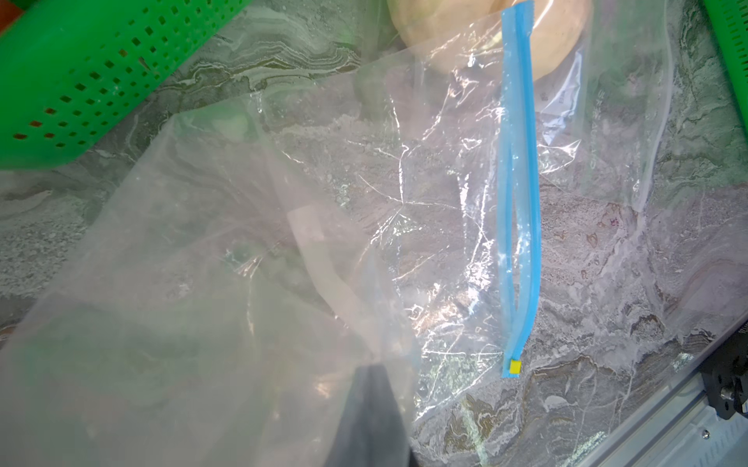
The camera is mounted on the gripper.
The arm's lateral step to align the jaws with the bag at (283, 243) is 63 mm to the left.
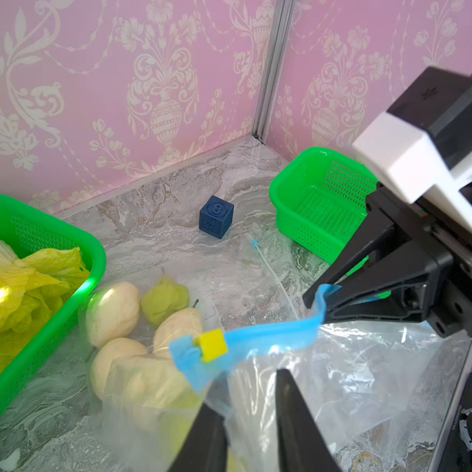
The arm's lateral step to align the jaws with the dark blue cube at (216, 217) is 74 mm to the left.
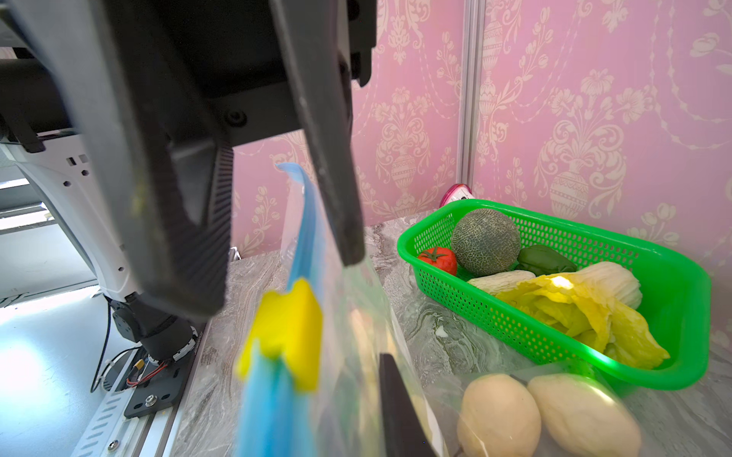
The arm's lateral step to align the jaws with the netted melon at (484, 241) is 200 mm to the right.
